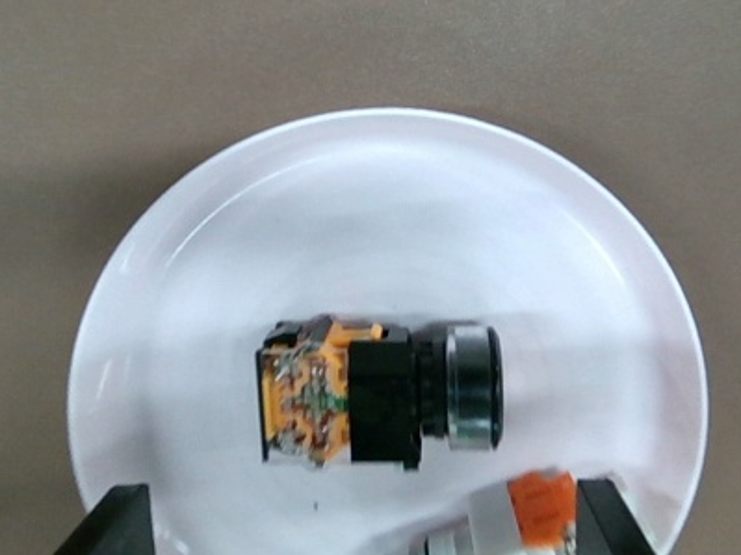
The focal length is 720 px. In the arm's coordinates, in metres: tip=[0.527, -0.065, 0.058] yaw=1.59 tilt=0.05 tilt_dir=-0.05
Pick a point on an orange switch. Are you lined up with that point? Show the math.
Orange switch: at (379, 394)
Spot straight below the gripper: (370, 432)
Offset right in the image ~ 0.003 m
Offset up in the image ~ 0.010 m
Image right, in the arm's axes = (cos(yaw), sin(yaw)) = (cos(1.59), sin(1.59)) = (-0.019, 1.000)
Image up, in the arm's axes = (-sin(yaw), cos(yaw)) = (-1.000, -0.019)
Move = offset right * image right + offset up * image up = 0.003 * (-0.019, 1.000) + 0.010 * (-1.000, -0.019) = (-0.010, 0.003) m
Target = tip + move = (0.527, -0.065) + (-0.010, 0.003) = (0.517, -0.062) m
Distance to move = sqrt((-0.010)**2 + 0.003**2) = 0.010 m
Lined up (within 0.02 m)? 0.010 < 0.02, so yes
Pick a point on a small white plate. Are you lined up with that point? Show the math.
Small white plate: at (593, 251)
Spot straight below the gripper: (370, 432)
Offset right in the image ~ 0.066 m
Offset up in the image ~ 0.045 m
Image right, in the arm's axes = (cos(yaw), sin(yaw)) = (cos(1.59), sin(1.59)) = (-0.019, 1.000)
Image up, in the arm's axes = (-sin(yaw), cos(yaw)) = (-1.000, -0.019)
Move = offset right * image right + offset up * image up = 0.066 * (-0.019, 1.000) + 0.045 * (-1.000, -0.019) = (-0.046, 0.065) m
Target = tip + move = (0.527, -0.065) + (-0.046, 0.065) = (0.481, 0.000) m
Distance to move = sqrt((-0.046)**2 + 0.065**2) = 0.080 m
Lined up (within 0.02 m)? 0.080 >= 0.02, so no
